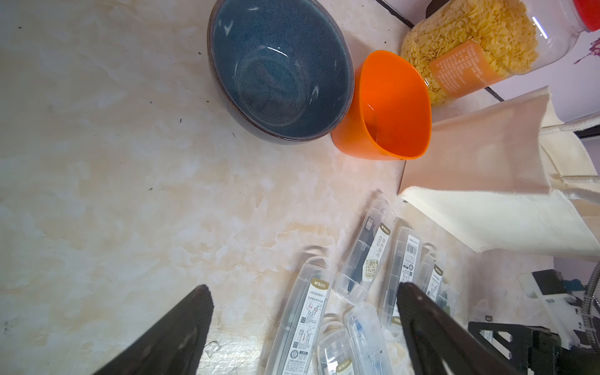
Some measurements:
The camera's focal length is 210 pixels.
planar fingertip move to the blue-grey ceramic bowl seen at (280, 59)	2.6 cm to the left / 9.5 cm up
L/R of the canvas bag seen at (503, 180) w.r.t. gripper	right
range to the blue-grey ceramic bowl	24.1 cm
